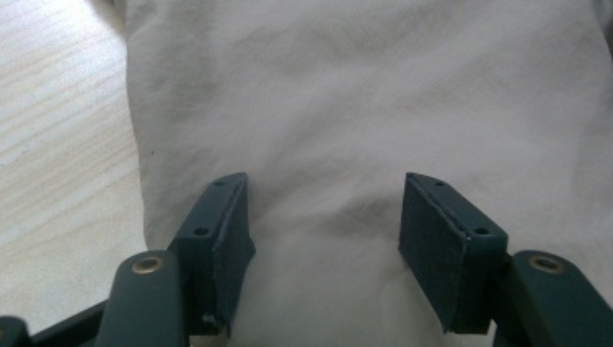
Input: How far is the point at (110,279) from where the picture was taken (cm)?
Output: The distance between the lens and the point at (110,279) is 10.1 cm.
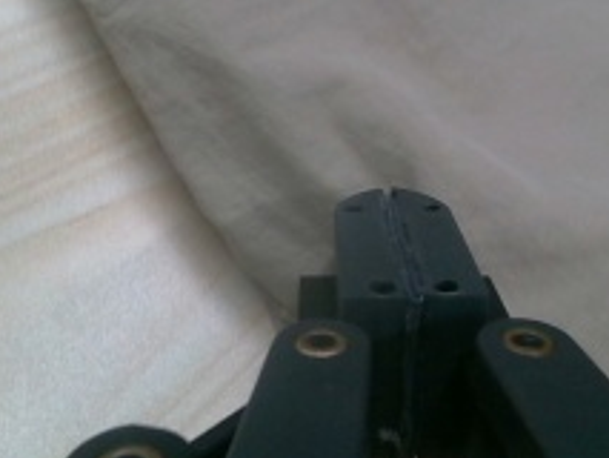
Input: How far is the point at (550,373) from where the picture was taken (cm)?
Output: The distance between the lens and the point at (550,373) is 6.4 cm.
